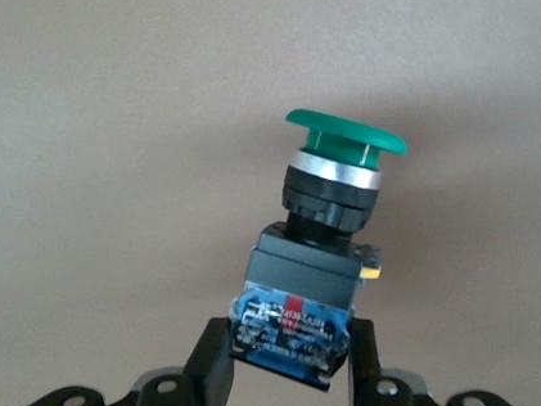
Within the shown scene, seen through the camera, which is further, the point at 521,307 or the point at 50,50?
the point at 50,50

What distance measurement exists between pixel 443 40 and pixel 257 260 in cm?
18.4

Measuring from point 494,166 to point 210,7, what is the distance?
7.44 inches

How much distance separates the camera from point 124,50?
0.306m

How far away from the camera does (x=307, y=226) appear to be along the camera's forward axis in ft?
0.500

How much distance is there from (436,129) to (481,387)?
167mm

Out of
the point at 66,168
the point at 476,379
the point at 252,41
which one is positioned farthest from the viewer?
the point at 66,168

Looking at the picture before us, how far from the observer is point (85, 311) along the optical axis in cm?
35.7

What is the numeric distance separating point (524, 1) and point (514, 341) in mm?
200

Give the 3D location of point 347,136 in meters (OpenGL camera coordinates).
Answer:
(0.023, 0.020, -0.145)

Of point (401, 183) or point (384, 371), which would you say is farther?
point (401, 183)

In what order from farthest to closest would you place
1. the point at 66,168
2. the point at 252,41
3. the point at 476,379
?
the point at 66,168 > the point at 476,379 > the point at 252,41

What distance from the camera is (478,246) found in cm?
28.7

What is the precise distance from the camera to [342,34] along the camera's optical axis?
27.4 centimetres

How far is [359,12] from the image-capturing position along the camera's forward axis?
0.884ft

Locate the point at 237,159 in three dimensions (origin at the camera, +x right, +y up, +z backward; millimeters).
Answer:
(-20, 27, -307)

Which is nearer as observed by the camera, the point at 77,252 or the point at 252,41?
the point at 252,41

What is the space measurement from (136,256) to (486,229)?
22.1 cm

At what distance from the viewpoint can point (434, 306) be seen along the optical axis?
0.302 meters

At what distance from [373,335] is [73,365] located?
0.287 meters

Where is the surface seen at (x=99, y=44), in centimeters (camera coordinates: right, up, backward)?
(-10.3, 9.7, -30.8)

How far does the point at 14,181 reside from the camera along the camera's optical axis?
344 millimetres

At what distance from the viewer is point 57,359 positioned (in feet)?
1.218
